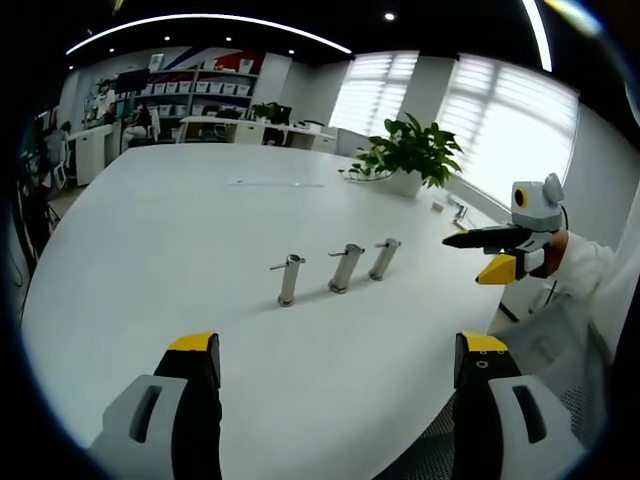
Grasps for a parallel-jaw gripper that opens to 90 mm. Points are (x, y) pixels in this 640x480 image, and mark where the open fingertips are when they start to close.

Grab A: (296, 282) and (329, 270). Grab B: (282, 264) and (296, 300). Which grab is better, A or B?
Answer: B

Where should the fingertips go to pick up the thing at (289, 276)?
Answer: [[280, 269], [299, 292]]

